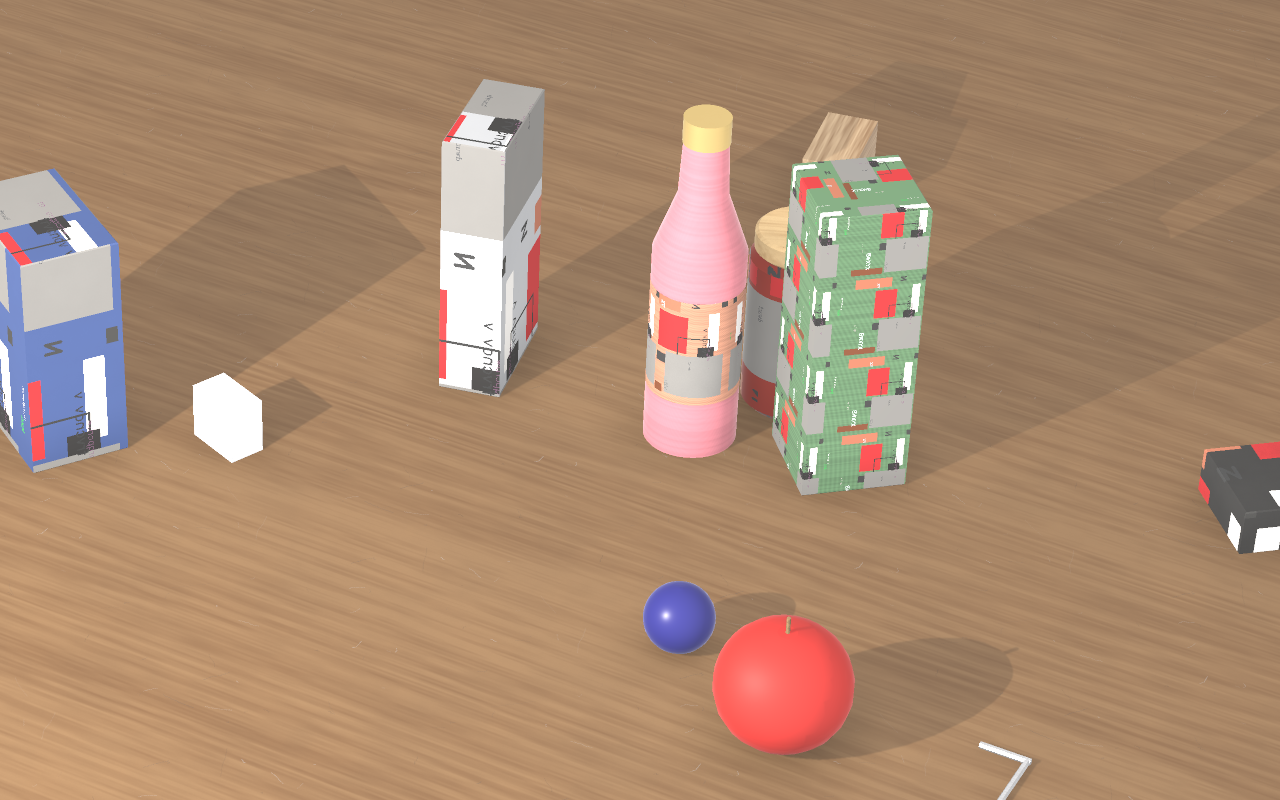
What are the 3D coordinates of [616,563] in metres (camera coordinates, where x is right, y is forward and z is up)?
(-0.014, 2.138, -0.099)

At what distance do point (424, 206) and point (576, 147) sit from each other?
14.1 centimetres

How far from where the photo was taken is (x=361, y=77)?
2.637m

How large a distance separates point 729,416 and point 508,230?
0.183 metres

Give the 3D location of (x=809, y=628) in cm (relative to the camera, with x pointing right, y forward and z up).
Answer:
(9.5, 197.3, -12.8)

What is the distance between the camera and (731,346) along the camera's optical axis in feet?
7.221

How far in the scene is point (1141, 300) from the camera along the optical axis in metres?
2.418

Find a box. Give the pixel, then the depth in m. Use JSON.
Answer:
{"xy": [59, 326], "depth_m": 2.144}

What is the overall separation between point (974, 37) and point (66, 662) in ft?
3.321

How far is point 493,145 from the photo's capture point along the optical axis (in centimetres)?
218.9

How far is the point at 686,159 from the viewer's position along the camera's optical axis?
7.021 ft

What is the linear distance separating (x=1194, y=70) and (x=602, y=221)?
1.712 feet

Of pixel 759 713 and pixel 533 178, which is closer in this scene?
pixel 759 713

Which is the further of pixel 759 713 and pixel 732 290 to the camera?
pixel 732 290

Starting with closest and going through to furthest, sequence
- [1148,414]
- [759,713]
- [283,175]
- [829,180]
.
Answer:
[759,713], [829,180], [1148,414], [283,175]

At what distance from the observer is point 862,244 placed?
211.1 cm

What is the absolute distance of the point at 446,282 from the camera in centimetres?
224.6

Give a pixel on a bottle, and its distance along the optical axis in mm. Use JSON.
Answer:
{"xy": [697, 300], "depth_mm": 2171}

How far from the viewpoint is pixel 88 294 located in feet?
7.031
